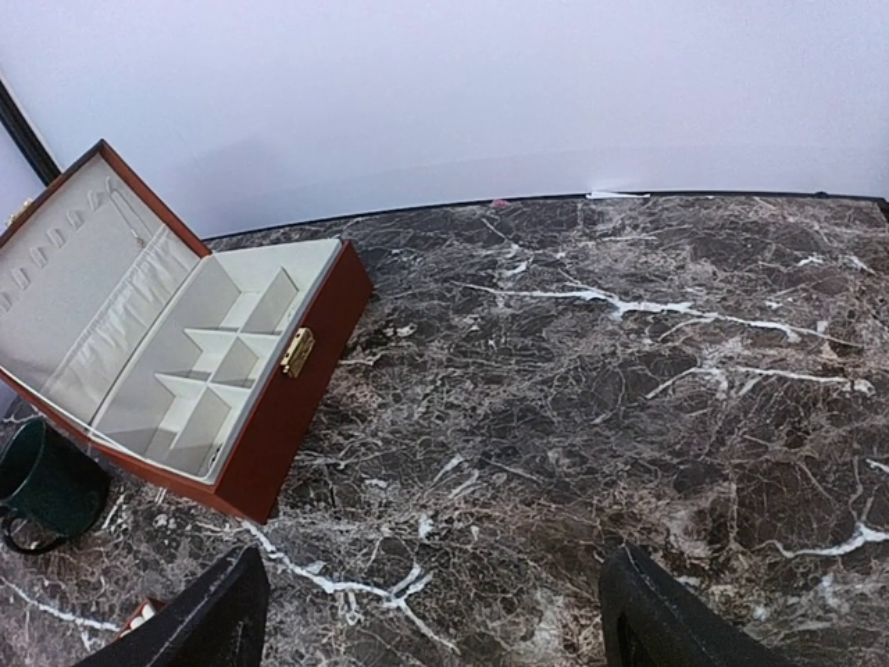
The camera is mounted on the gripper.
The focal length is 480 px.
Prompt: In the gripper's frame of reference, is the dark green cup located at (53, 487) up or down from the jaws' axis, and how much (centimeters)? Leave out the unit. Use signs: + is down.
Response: 15.7

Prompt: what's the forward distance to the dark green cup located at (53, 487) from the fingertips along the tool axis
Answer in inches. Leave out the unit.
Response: 6.0

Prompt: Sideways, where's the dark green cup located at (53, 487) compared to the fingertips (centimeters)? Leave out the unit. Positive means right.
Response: -31.9

